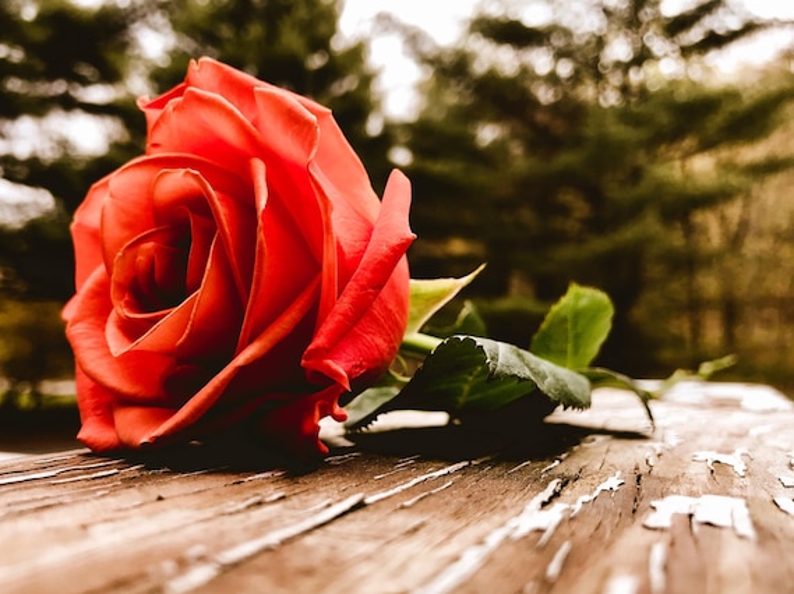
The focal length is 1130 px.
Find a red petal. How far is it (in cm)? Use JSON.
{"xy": [359, 304], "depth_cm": 24.5}
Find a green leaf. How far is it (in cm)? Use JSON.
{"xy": [484, 381], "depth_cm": 29.6}
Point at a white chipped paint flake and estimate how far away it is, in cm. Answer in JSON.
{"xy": [703, 513], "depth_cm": 21.7}
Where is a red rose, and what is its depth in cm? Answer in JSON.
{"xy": [235, 271], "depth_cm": 25.1}
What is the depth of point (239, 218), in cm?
25.9
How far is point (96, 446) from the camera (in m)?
0.268
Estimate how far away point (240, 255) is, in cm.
25.5
